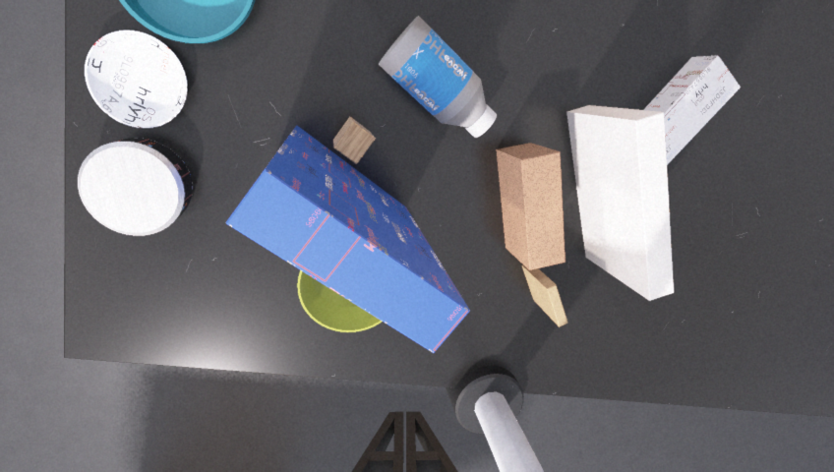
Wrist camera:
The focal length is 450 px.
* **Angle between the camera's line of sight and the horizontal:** 69°
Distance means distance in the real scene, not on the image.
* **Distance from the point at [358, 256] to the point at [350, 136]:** 180 millimeters
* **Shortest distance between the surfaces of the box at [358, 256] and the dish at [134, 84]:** 86 millimeters
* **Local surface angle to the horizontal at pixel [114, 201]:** 0°
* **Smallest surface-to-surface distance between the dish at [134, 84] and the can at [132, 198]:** 11 millimeters
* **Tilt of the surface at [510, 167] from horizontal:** 90°
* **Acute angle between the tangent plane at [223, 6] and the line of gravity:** 90°
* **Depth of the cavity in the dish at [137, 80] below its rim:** 15 millimeters
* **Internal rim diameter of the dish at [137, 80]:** 76 millimeters
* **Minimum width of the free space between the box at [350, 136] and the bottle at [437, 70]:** 51 millimeters
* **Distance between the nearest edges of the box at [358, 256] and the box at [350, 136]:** 10 millimeters
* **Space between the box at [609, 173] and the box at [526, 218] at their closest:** 45 millimeters
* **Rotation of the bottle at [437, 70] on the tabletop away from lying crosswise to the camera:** 42°
